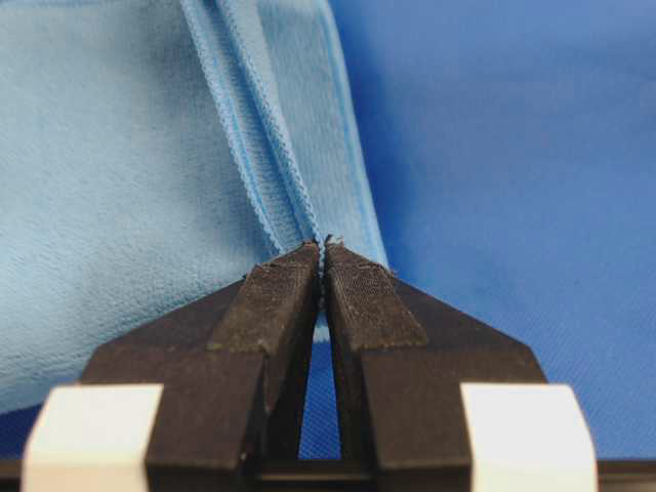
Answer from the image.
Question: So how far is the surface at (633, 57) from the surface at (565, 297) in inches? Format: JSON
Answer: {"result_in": 3.6}

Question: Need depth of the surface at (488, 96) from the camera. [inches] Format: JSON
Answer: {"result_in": 8.9}

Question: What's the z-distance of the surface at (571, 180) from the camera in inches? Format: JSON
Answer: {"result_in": 8.5}

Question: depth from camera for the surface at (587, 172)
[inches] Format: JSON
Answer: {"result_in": 8.5}

